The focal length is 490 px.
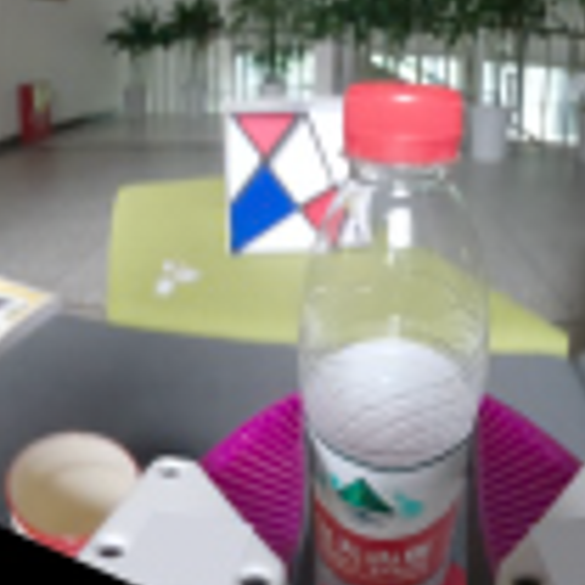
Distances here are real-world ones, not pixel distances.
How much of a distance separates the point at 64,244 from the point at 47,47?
398.2cm

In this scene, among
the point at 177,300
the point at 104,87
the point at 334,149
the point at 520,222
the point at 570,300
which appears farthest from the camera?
the point at 104,87

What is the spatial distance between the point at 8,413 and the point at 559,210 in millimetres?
2578

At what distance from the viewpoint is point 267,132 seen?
2.091 ft

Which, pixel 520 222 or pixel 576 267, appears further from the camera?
pixel 520 222

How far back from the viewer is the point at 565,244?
6.097 feet

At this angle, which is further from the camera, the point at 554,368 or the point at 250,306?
the point at 250,306

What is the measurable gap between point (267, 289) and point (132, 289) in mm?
183

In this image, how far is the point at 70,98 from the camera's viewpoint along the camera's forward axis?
5.223 m

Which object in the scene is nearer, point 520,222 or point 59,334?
point 59,334

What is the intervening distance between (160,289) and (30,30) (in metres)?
5.101

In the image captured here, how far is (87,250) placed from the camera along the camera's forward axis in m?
1.857

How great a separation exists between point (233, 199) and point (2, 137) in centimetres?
471.2

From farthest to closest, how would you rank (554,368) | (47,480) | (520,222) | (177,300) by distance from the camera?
(520,222)
(177,300)
(554,368)
(47,480)

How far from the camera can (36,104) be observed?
4.276 m

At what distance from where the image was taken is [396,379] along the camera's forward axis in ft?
0.515

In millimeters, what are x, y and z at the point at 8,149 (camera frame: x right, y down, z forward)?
(-2970, -1250, 4226)

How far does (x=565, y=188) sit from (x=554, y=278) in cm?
149.5

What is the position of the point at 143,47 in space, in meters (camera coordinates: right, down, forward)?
(-2.037, -2.965, 5.527)

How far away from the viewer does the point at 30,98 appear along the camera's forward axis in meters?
4.196

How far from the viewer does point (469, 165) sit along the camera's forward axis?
326.4 cm

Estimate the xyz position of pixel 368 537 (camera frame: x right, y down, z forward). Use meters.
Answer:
(0.028, 0.110, 0.197)

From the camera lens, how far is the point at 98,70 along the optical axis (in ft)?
18.713
